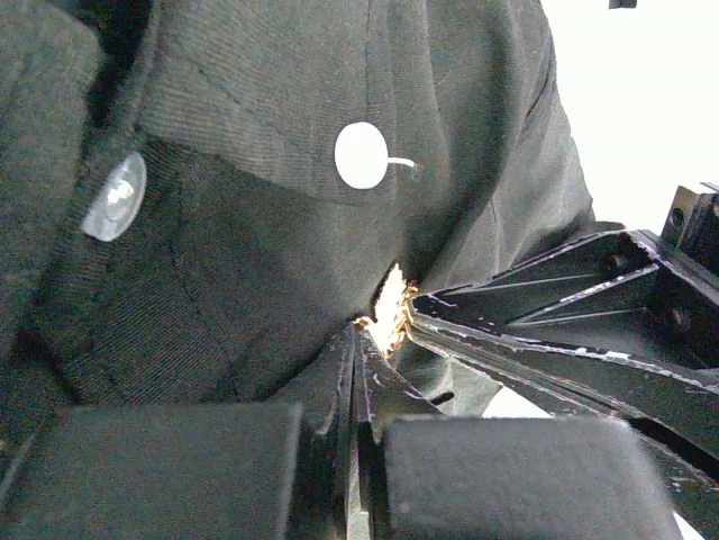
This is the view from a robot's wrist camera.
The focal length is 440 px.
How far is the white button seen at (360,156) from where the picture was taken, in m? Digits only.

0.080

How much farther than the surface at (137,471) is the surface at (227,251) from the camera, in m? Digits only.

0.056

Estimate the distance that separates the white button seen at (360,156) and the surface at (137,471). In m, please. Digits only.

0.062

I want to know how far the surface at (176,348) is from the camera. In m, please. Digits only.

0.077

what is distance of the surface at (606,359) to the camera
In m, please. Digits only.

0.115

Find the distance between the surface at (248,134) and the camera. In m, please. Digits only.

0.056

